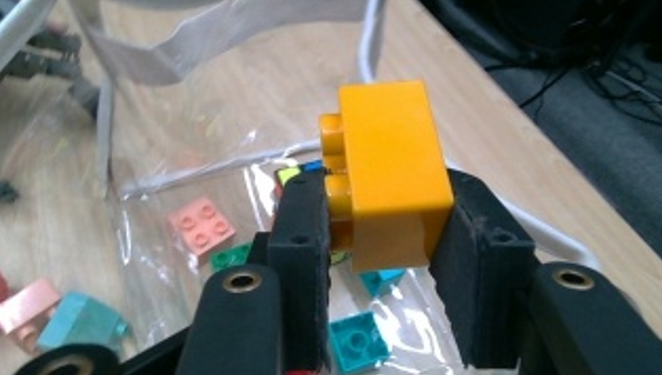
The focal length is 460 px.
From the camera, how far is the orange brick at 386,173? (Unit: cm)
Approximately 8.9 centimetres.
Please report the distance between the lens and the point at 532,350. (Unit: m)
That's 0.071 metres.
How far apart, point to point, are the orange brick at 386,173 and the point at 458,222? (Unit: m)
Roughly 0.016 metres.
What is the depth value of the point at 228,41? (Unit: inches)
I'd estimate 10.1 inches.
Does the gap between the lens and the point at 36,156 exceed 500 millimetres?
no
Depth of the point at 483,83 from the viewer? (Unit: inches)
19.8 inches, roughly.
